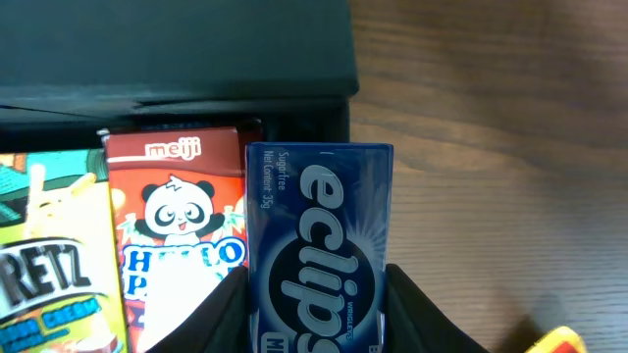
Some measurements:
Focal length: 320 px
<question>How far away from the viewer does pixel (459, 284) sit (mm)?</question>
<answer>221 mm.</answer>
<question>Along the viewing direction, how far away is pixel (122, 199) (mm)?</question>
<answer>143 mm.</answer>
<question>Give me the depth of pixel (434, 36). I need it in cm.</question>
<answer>19.6 cm.</answer>
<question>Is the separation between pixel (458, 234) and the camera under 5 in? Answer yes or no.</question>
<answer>No.</answer>
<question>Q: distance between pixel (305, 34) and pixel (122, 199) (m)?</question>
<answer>0.107 m.</answer>
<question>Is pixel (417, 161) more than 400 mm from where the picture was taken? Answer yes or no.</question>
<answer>No.</answer>
